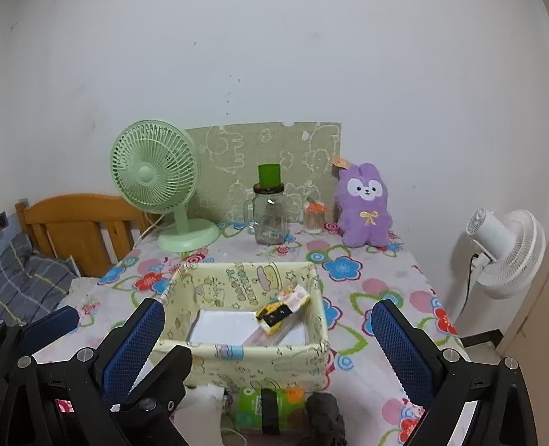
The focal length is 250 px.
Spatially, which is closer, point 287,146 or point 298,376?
point 298,376

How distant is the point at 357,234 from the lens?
55.4 cm

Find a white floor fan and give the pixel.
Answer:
(505, 252)

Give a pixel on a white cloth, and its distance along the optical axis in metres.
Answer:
[204,419], 0.195 metres

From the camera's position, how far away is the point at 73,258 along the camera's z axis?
2.701 feet

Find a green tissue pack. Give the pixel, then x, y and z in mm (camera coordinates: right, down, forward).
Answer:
(269,405), at (-4, 193, 215)

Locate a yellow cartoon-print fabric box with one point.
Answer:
[245, 362]

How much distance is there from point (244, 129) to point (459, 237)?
76.9 cm

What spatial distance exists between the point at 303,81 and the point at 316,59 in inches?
2.81

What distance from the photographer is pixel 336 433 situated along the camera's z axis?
0.17 m

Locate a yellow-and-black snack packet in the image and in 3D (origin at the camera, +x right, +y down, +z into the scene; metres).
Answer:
(282, 309), at (0.009, 0.103, 0.288)

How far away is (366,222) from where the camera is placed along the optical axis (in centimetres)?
54.7

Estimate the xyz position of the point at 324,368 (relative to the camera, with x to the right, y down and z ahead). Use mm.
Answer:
(52, 149, 222)

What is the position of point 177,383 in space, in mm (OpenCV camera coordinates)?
(-43, 72, 89)

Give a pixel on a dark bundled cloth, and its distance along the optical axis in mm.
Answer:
(322,435), 165 mm

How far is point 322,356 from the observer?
211mm

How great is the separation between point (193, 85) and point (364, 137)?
48.3 centimetres

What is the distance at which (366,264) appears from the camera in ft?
1.64

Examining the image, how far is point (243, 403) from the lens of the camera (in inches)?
8.47

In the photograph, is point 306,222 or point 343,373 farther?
point 306,222

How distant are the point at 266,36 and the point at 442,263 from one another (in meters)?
0.89

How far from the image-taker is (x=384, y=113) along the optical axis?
57.6 centimetres

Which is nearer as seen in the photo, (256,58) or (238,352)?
(238,352)
